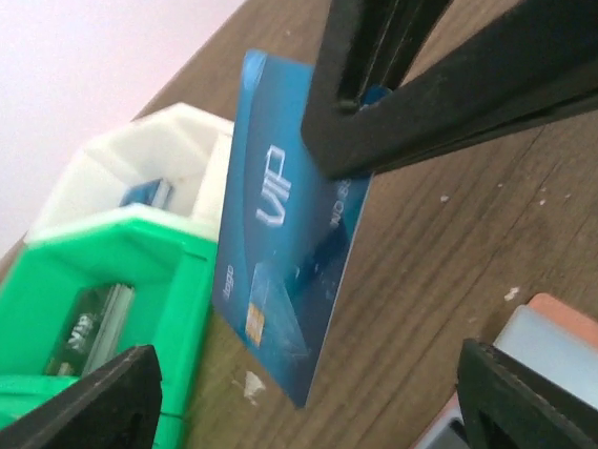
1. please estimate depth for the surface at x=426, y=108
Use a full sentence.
From the viewpoint of this photo, the surface at x=426, y=108 is 2.4 inches away.
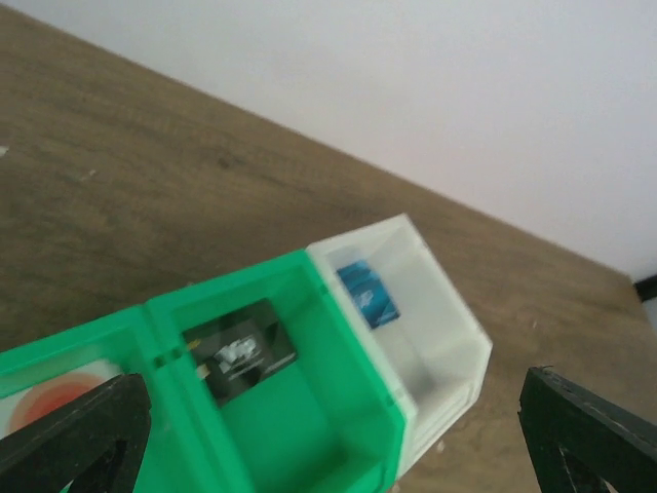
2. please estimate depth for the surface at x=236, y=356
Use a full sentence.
From the viewpoint of this photo, the surface at x=236, y=356 is 11.7 inches away.
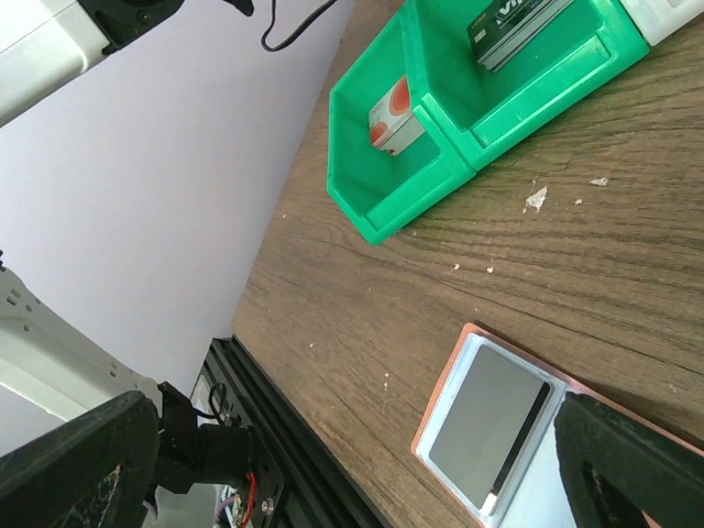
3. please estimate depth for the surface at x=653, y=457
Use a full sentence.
From the viewpoint of this photo, the surface at x=653, y=457 is 2.6 inches away.
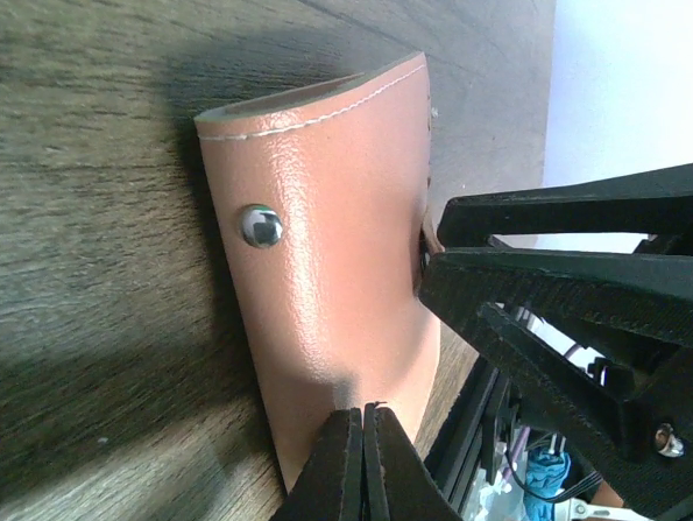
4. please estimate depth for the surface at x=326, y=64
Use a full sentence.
From the viewpoint of this photo, the surface at x=326, y=64 is 4.2 inches away.
